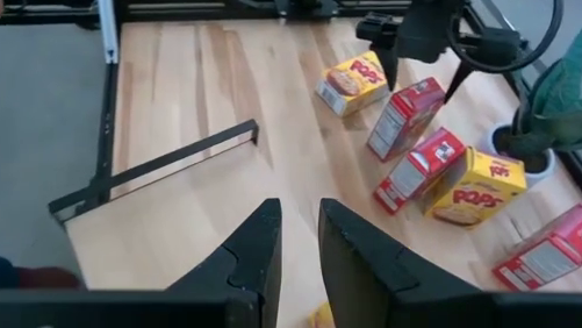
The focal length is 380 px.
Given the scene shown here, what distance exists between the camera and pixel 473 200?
0.51 m

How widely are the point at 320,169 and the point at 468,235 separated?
23.3 cm

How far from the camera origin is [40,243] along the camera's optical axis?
1.23 metres

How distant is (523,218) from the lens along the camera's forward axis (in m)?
0.59

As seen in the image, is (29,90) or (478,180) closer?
(478,180)

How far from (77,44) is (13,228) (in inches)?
36.99

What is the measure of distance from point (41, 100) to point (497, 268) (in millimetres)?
1739

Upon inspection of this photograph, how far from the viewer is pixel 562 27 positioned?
2.52 m

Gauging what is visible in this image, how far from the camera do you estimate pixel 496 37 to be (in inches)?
17.43

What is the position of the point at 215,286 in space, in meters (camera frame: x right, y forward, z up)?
(-0.012, 0.059, -0.019)

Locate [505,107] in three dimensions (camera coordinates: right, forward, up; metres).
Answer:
(0.398, 0.720, 0.106)

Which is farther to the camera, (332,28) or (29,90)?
(29,90)

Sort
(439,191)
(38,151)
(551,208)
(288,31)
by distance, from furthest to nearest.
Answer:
1. (38,151)
2. (288,31)
3. (551,208)
4. (439,191)

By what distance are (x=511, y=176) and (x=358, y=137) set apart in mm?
227

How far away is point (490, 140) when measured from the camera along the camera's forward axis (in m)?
0.58

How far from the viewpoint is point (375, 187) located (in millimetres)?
579

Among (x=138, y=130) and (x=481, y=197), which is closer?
(x=481, y=197)

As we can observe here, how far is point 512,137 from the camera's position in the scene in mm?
549

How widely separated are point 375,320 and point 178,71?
2.084 ft

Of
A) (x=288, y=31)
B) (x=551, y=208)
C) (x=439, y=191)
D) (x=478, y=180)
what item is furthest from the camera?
(x=288, y=31)

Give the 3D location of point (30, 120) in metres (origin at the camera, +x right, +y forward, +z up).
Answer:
(-1.082, 1.475, 0.180)

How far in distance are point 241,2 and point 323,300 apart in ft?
1.89

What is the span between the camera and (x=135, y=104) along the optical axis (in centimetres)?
58.4
